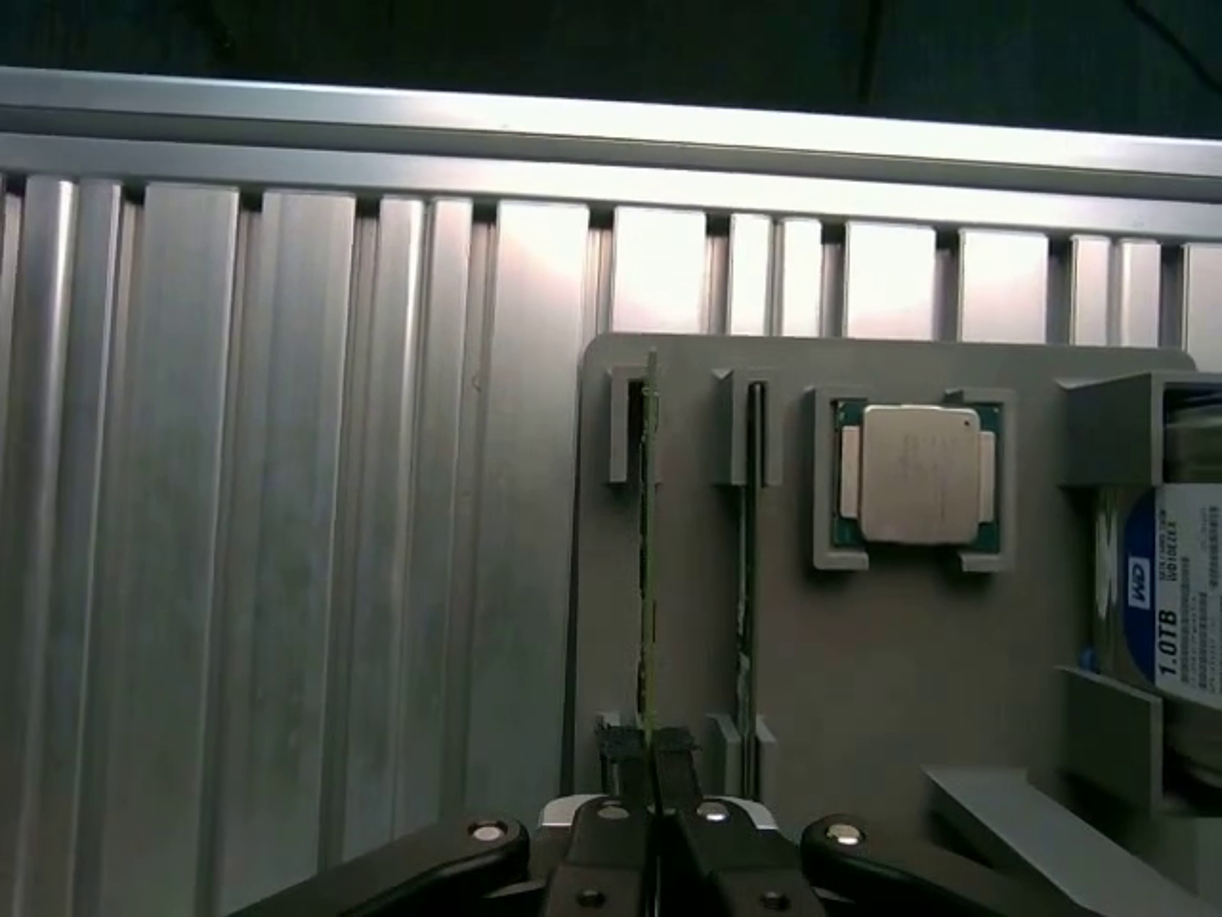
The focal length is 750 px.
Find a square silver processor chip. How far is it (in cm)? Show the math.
Position in the image: (919, 486)
Endpoints: (922, 405), (922, 543)
Size in the image = 543 − 405 = 138 px
Physical size ≈ 4.3 cm
Distance from the camera = focal length × physical size ÷ size in the image = 750 × 4.3 ÷ 138 = 23.4 cm
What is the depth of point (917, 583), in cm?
24.5
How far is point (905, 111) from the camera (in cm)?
113.5
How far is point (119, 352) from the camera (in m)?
0.25
